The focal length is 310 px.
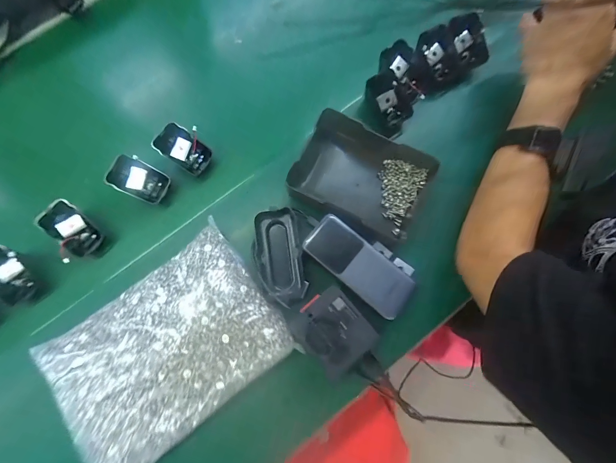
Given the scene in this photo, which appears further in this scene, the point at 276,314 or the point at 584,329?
the point at 276,314

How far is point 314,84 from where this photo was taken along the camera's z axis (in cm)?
90.3

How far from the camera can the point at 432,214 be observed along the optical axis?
0.49 metres

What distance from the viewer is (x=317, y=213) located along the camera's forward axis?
0.41 meters

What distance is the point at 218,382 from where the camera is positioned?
320 millimetres

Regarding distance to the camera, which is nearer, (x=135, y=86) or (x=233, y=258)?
(x=233, y=258)

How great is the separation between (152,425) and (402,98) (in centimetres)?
48.9

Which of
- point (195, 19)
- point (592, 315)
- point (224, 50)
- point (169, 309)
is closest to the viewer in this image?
point (592, 315)

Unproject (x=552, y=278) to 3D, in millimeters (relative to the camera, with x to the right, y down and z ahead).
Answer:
(208, 40, 261)

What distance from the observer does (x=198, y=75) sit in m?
0.83

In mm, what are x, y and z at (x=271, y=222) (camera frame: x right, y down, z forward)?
(-46, -11, 391)

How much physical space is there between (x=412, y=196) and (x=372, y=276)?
0.412ft

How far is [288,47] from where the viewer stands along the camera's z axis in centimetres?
78.0

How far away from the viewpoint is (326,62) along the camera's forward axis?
84.4cm

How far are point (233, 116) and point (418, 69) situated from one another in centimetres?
67.0

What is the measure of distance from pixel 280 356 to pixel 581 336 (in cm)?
26.7

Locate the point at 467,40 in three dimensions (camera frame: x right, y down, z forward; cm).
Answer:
(22.2, -26.4, 42.5)

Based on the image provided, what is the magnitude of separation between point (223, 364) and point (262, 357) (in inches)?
1.58

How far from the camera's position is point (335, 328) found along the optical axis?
1.074 ft

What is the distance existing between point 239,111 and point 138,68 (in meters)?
0.28

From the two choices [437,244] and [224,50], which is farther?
[224,50]

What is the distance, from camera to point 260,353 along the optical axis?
1.083ft

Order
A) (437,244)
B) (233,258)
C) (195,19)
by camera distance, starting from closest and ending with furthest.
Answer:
(233,258)
(437,244)
(195,19)
